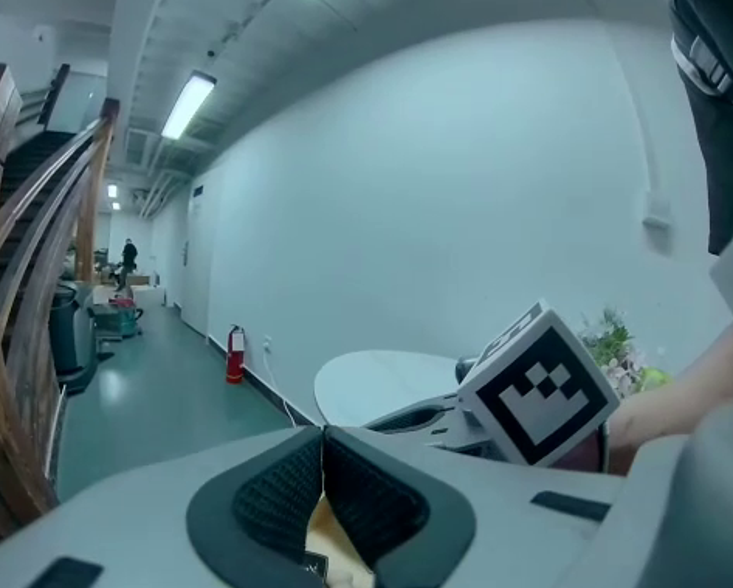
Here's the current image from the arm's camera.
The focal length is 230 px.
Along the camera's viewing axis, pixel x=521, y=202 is 750 millimetres out.
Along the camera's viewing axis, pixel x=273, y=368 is 1515 millimetres out.
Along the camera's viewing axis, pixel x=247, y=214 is 1789 millimetres out.
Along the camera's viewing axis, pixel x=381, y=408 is 430 millimetres out.
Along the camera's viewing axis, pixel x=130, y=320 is 1831 millimetres out.
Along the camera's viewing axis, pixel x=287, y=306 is 1435 millimetres out.
